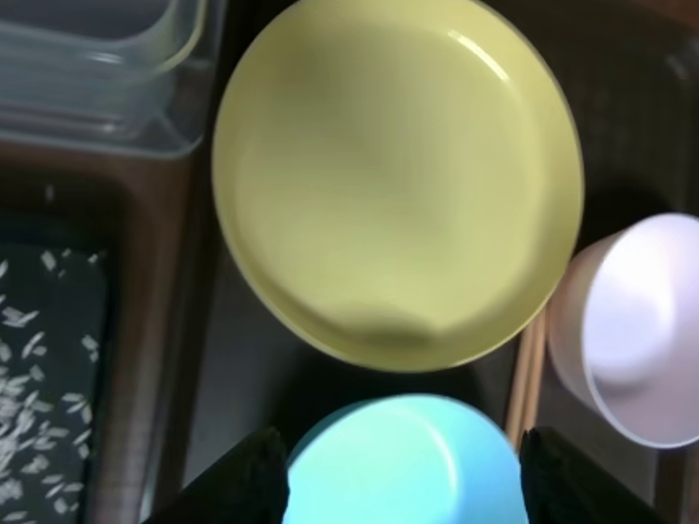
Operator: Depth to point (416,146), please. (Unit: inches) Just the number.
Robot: 11
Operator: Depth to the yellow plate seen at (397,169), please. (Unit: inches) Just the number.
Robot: 10
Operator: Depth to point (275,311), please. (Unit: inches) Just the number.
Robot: 9
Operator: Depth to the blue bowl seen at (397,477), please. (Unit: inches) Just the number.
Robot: 10
